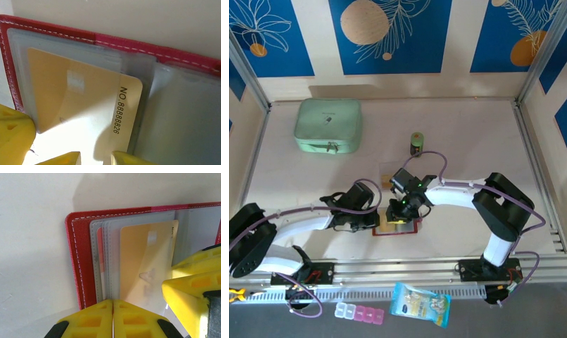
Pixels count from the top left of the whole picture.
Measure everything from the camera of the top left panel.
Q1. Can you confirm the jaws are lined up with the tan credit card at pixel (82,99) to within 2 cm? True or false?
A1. false

